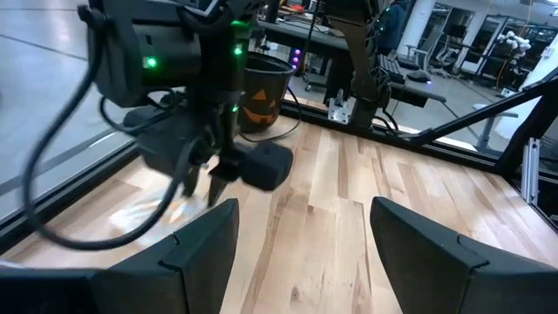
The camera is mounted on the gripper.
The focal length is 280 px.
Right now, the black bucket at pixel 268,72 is 16.9 inches from the gripper tips.
